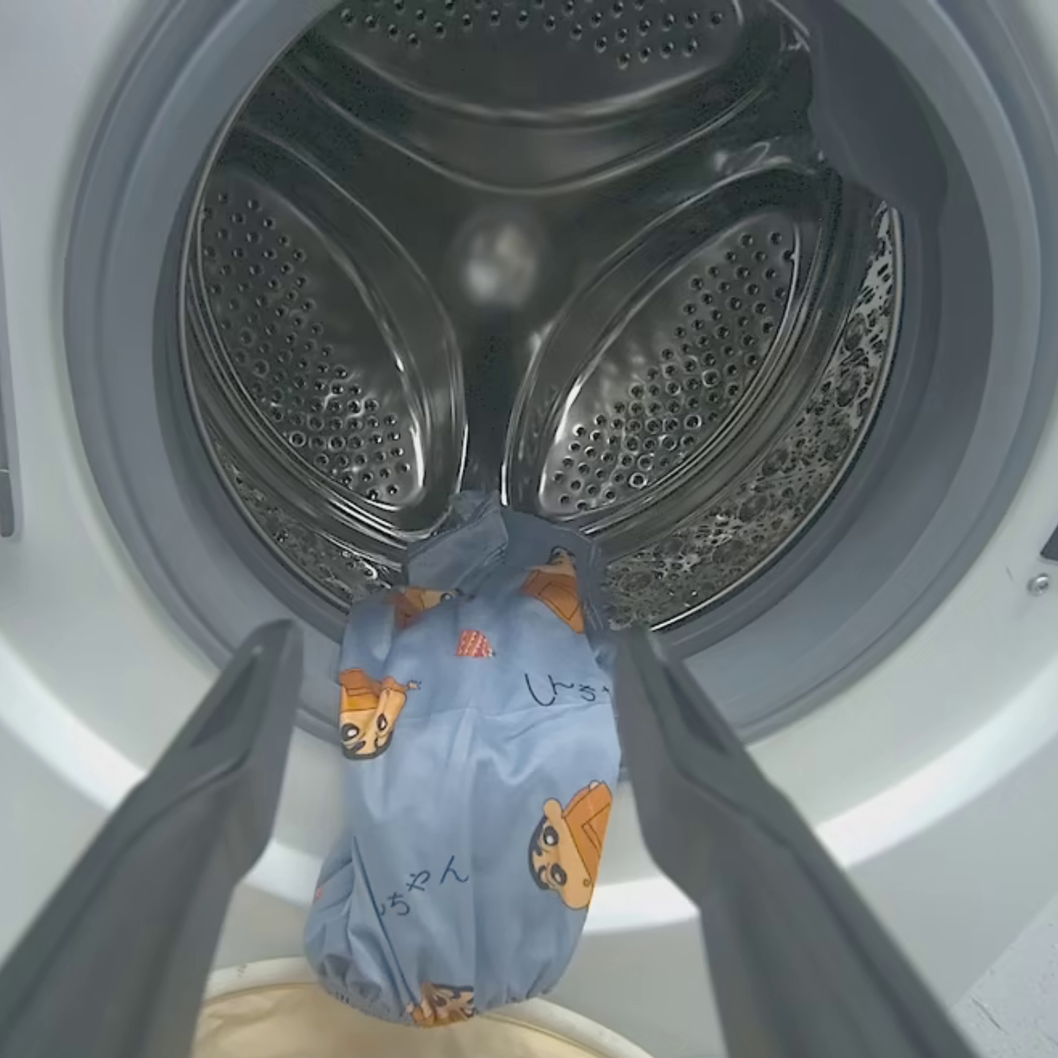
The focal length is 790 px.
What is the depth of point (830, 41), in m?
0.23
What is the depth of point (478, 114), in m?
0.52
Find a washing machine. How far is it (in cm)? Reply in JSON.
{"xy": [957, 311], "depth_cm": 26.8}
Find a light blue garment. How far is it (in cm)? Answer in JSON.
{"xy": [478, 729], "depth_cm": 32.9}
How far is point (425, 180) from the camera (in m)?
0.55
